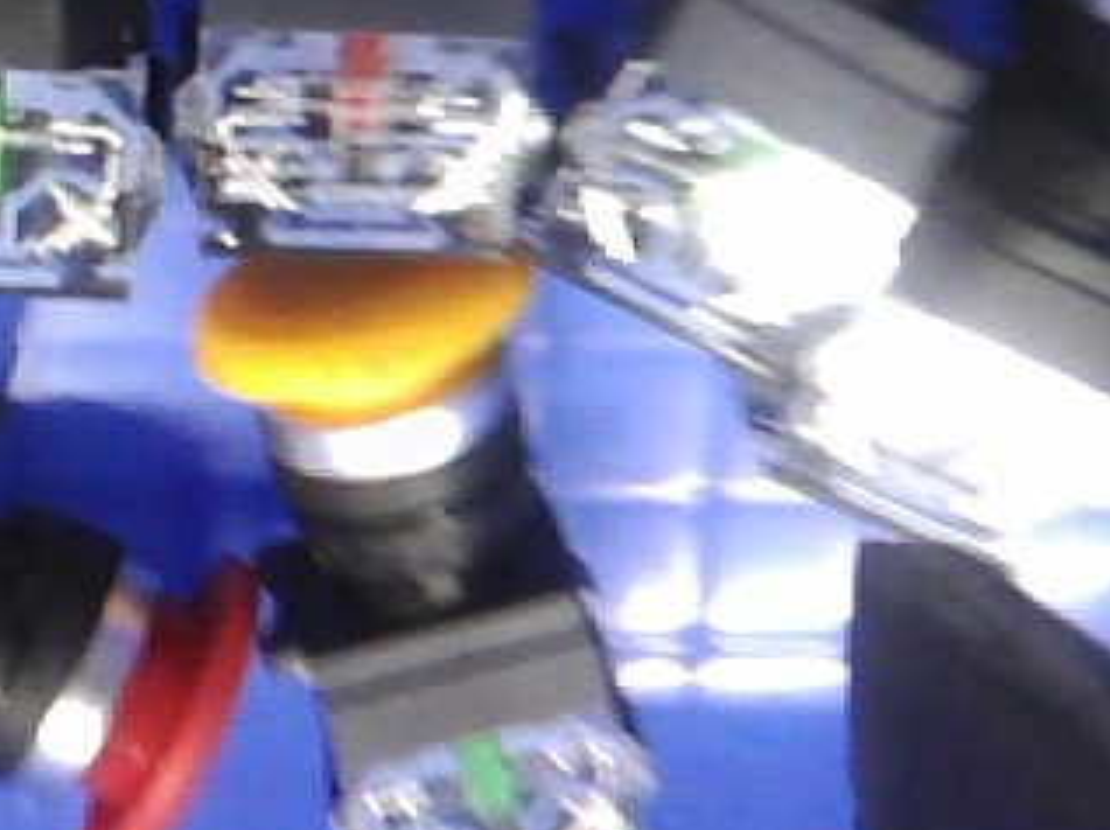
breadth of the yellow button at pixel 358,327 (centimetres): 1.7
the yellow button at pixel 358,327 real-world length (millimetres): 32
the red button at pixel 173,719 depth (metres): 0.184
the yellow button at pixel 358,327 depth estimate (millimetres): 168
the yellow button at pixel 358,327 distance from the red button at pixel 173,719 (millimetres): 49
